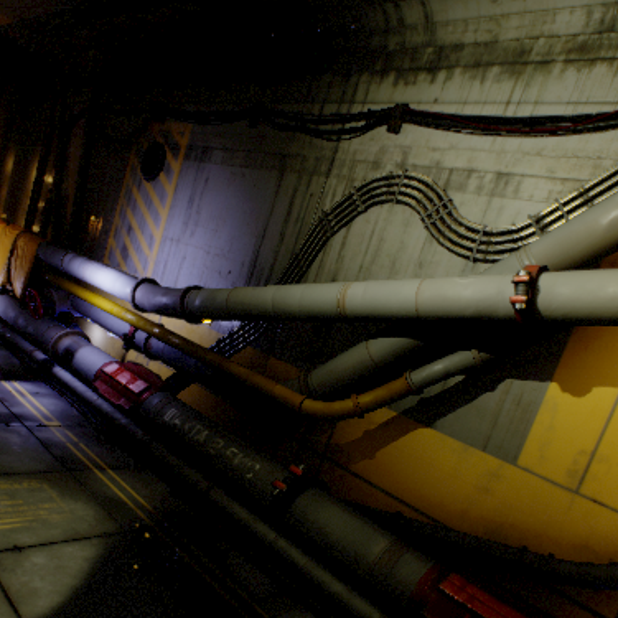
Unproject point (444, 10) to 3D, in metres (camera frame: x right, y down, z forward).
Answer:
(1.72, -3.80, 7.64)

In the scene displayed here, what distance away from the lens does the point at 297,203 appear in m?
8.90

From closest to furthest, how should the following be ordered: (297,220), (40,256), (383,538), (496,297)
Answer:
(496,297)
(383,538)
(297,220)
(40,256)

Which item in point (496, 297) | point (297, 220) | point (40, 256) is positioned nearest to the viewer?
point (496, 297)

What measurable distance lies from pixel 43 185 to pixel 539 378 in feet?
47.0

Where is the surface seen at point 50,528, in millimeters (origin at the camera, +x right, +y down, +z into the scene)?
(-2671, 2259, 4997)

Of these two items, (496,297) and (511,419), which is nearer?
(496,297)

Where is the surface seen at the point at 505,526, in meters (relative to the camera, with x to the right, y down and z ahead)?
(2.24, 2.52, 5.93)

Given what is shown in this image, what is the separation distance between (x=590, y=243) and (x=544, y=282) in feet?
2.42

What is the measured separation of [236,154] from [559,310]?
6841mm

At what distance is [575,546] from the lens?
18.0 ft

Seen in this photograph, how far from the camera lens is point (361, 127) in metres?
8.27

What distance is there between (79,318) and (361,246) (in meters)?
8.09

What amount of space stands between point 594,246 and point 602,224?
20 cm

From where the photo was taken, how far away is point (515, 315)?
17.3 ft

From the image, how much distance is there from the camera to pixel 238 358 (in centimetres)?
909

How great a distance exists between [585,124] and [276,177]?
4.67 metres

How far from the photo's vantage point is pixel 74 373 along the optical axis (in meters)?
10.1

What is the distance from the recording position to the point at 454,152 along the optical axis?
24.1 feet

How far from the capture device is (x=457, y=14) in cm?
756

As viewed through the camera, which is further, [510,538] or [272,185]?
[272,185]

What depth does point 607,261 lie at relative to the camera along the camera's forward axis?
19.5 feet
